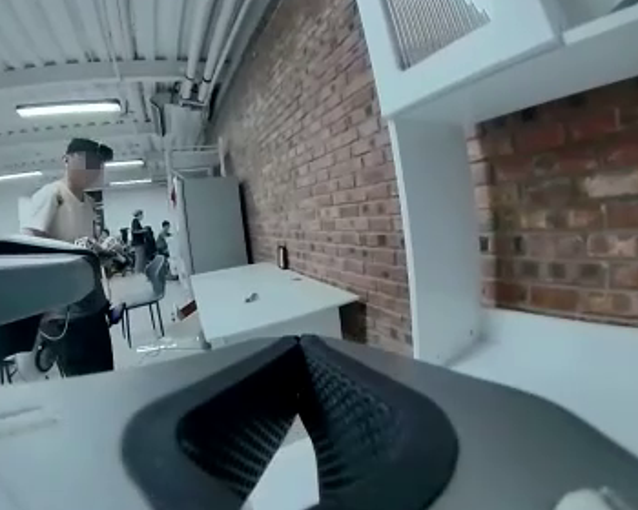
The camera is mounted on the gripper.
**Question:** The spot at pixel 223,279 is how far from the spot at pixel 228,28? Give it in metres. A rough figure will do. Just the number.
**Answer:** 1.7

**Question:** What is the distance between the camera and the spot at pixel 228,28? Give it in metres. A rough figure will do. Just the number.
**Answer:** 1.5

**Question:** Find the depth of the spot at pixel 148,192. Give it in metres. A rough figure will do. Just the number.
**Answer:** 3.6

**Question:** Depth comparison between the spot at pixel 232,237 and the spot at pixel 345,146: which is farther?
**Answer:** spot at pixel 232,237

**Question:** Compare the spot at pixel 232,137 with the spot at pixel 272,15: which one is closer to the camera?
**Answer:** spot at pixel 272,15

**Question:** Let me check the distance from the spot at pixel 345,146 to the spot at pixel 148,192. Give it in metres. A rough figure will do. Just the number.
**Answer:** 3.8

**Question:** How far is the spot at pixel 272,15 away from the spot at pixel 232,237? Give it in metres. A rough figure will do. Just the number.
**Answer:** 1.7

